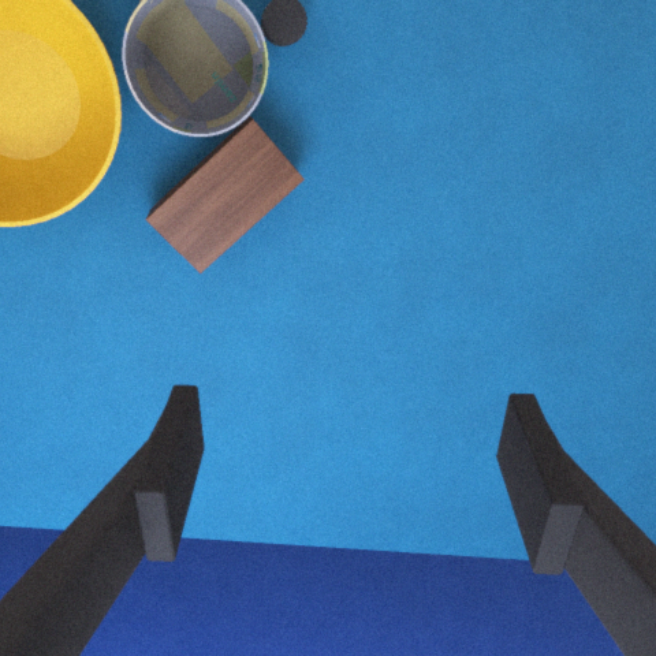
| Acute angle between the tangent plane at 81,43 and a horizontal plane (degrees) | 56 deg |
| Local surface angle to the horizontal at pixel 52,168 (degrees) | 46 deg |
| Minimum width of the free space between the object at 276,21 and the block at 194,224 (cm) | 5.1 cm |
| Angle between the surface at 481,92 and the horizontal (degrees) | 0 deg |
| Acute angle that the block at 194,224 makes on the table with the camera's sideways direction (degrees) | 40 deg |
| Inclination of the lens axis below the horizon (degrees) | 66 deg |
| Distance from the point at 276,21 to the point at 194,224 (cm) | 14.6 cm |
